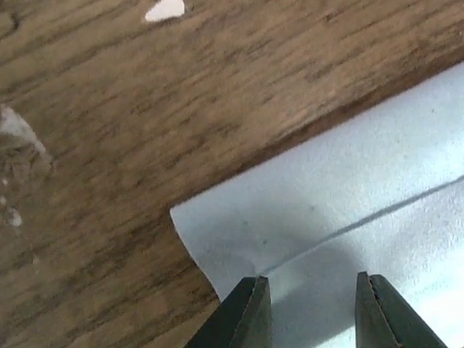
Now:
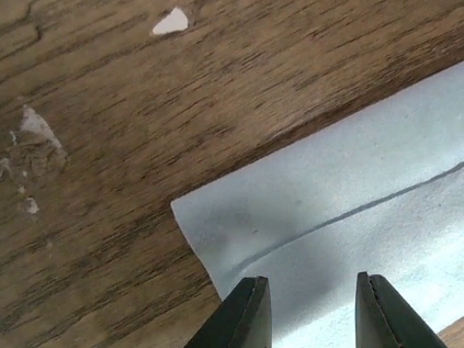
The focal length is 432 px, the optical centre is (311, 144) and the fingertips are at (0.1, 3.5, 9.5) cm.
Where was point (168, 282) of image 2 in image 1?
[170, 298]
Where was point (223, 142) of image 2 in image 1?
[227, 141]
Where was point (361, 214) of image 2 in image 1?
[382, 220]
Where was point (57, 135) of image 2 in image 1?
[40, 138]
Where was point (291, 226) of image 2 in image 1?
[304, 235]
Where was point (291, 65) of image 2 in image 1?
[302, 53]
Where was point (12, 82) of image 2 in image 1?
out of view
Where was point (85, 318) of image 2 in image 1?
[78, 340]
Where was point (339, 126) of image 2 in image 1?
[357, 122]
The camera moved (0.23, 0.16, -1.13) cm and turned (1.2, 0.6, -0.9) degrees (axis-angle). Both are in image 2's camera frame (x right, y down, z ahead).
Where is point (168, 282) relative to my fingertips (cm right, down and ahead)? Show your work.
Same point in image 1: (170, 298)
Lens distortion: small
Corrected for the turn = (170, 298) rotated by (-1.2, -0.6, 0.9) degrees = (161, 307)
Shift in y = 307 − 282 = 25 px
Pixels from centre = 307 − 144 = 163 px
Depth = (focal length × move down − pixels from centre × move ahead) ÷ shift = (432 × 0.16 − 163 × (-1.13)) ÷ 25 = (69.12 − (-184.19)) ÷ 25 = 253.31 ÷ 25 = 10.1 cm
Right of the camera = (x − centre x) × depth ÷ focal length = (168 − 311) × 10.1 ÷ 432 = -3.3 cm
Down from the camera = (y − centre y) × depth ÷ focal length = (282 − 144) × 10.1 ÷ 432 = 3.2 cm
From the fingertips = (right, down, depth) − fingertips = (-3.3, 3.2, 10.1) − (0.1, 3.5, 9.5) = (-3.4, -0.3, 0.6) cm
If I closed now, would that point be between the fingertips? maybe
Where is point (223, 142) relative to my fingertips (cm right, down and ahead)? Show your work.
Same point in image 1: (227, 141)
Lens distortion: small
Corrected for the turn = (227, 141) rotated by (-1.2, -0.6, 0.9) degrees = (222, 149)
Shift in y = 149 − 142 = 7 px, too small to triangulate
Estimated depth ≈ 10.3 cm
Right of the camera = (x − centre x) × depth ÷ focal length = (223 − 311) × 10.3 ÷ 432 = -2.1 cm
Down from the camera = (y − centre y) × depth ÷ focal length = (142 − 144) × 10.3 ÷ 432 = 0.0 cm
From the fingertips = (right, down, depth) − fingertips = (-2.1, 0.0, 10.3) − (0.1, 3.5, 9.5) = (-2.2, -3.5, 0.8) cm
If I closed now, would that point be between the fingertips? no
